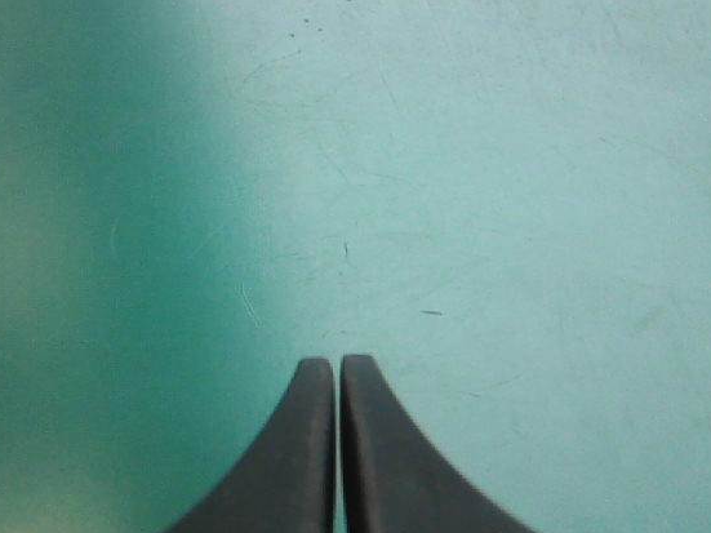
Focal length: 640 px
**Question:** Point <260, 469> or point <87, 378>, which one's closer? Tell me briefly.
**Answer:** Point <260, 469> is in front.

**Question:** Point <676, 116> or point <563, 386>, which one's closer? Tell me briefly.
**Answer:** Point <563, 386> is in front.

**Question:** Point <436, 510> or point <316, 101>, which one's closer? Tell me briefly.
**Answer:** Point <436, 510> is in front.

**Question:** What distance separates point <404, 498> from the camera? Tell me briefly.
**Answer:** Approximately 74 millimeters.

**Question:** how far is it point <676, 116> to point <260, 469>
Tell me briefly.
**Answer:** Roughly 339 millimeters in a straight line.

